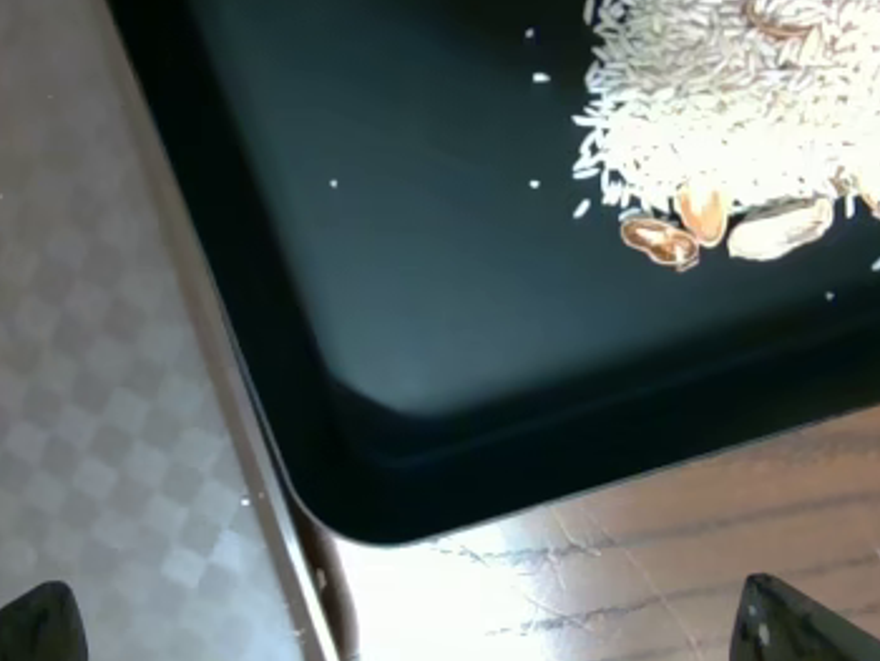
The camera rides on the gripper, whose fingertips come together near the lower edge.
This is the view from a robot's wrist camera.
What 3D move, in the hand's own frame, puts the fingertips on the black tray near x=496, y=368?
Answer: right 1.2 inches / down 1.2 inches / forward 5.6 inches
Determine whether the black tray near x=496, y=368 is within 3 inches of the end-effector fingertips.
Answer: no
